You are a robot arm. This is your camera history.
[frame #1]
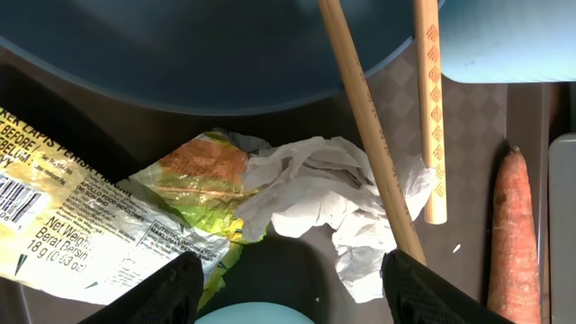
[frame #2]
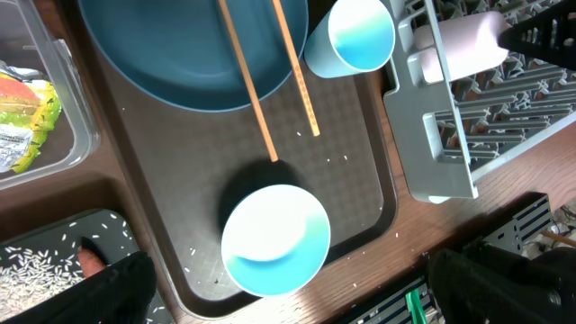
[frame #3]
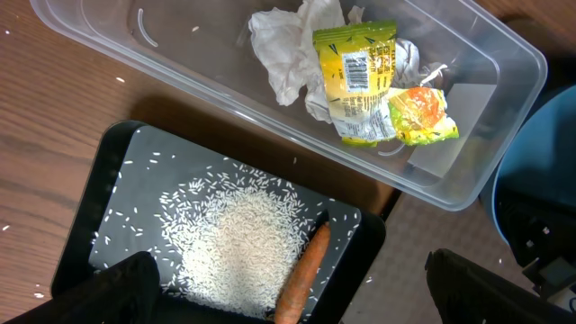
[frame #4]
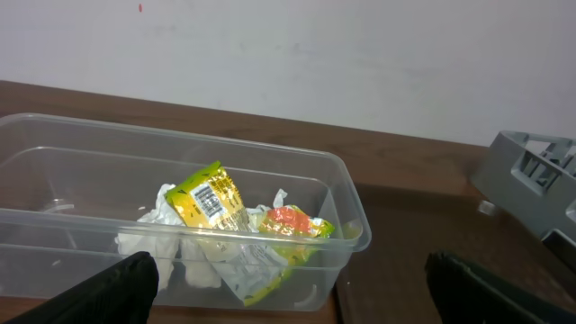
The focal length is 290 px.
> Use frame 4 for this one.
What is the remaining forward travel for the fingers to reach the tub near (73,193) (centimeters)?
Looks like 19.5 centimeters.
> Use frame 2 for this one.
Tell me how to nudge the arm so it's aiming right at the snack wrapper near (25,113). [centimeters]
Shift it 20.8 centimeters left and 0.6 centimeters up.
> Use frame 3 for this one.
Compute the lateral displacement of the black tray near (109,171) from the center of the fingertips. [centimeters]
Probably 16.3 centimeters left.
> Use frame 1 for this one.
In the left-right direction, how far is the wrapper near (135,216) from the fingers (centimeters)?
About 6.2 centimeters left.
